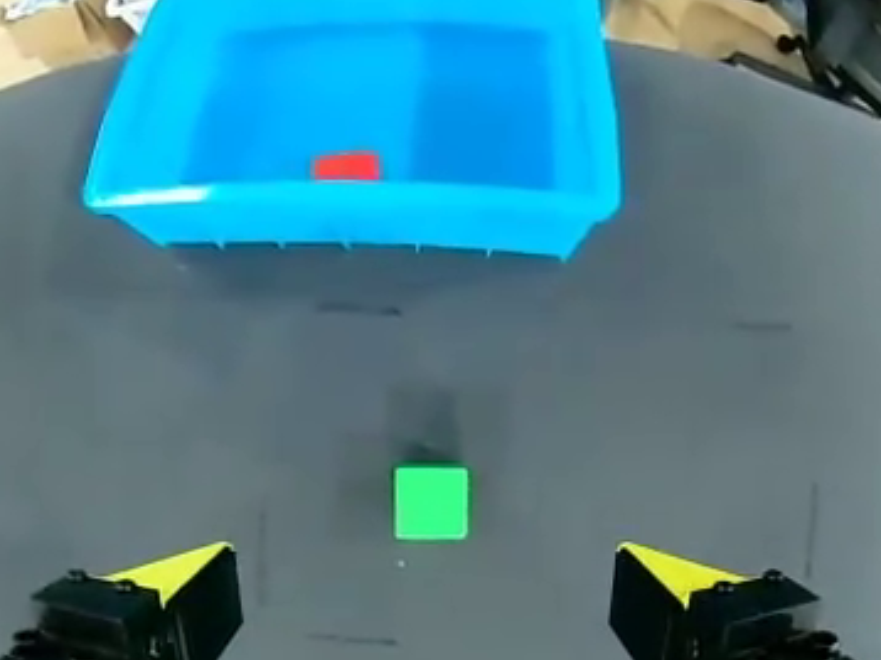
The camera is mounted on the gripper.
> Hey, how wide's the green cube at [431, 501], in centimetres?
2.9 cm.
> For this image, determine the depth of the red cube at [348, 166]. (in centimetres)
21.6 cm.
> Can you tell how far the green cube at [431, 501] is from the camera, in centimetres?
20.3 cm.
> How far into the scene is the blue plastic box, counting from the camera, in centimetres?
22.7 cm.
